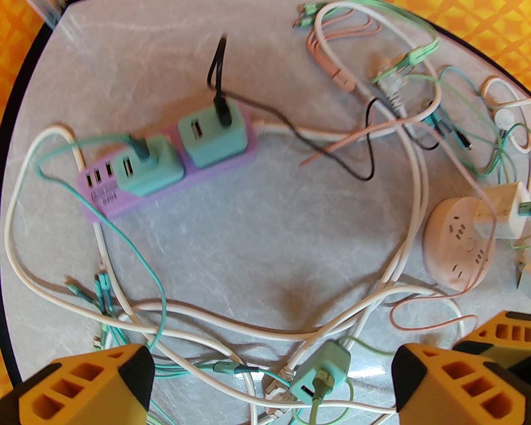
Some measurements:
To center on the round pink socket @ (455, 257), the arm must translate right.
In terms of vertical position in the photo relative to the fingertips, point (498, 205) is further up.
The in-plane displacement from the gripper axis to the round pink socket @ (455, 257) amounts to 7.9 inches right and 2.1 inches down.
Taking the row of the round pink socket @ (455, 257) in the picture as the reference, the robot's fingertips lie below it.
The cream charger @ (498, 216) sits 9.9 inches from the gripper's fingertips.
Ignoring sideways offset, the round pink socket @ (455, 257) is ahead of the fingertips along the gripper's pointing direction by 4.6 inches.
